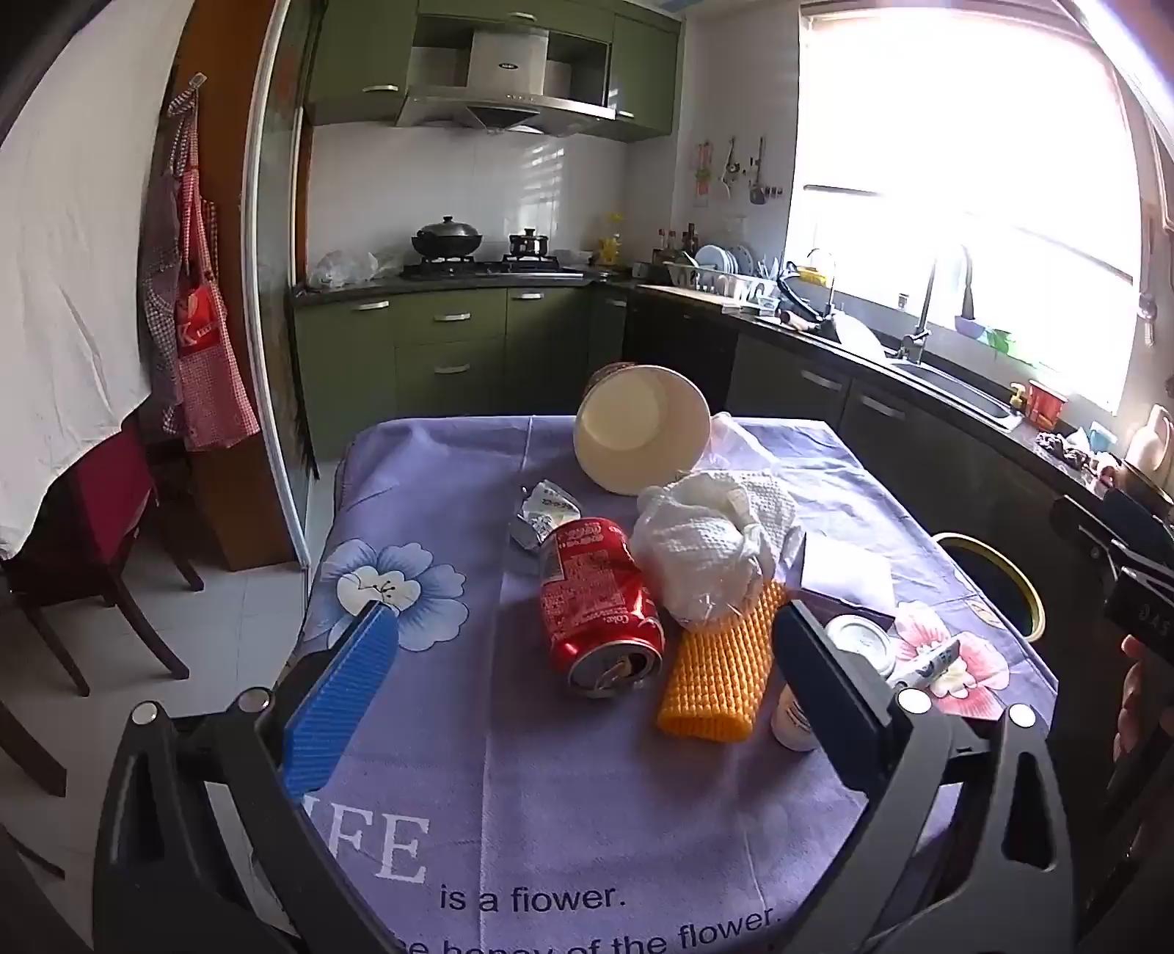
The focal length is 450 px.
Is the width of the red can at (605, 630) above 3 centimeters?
Yes
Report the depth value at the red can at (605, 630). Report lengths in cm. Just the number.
22.9
